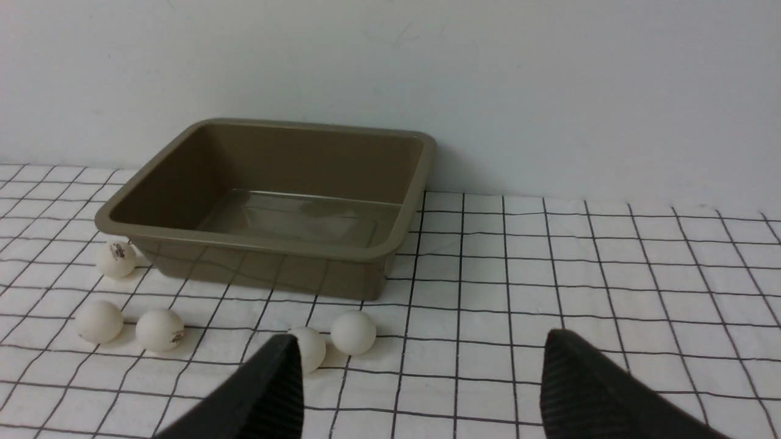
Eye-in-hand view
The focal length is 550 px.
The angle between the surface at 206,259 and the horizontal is 75°.
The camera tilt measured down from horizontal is 37°.
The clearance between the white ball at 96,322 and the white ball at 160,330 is 3.4 centimetres.
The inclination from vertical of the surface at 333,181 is 5°.
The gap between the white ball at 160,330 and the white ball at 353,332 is 13.7 centimetres.
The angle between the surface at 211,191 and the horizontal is 75°.
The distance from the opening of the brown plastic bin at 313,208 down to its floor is 8.9 centimetres.
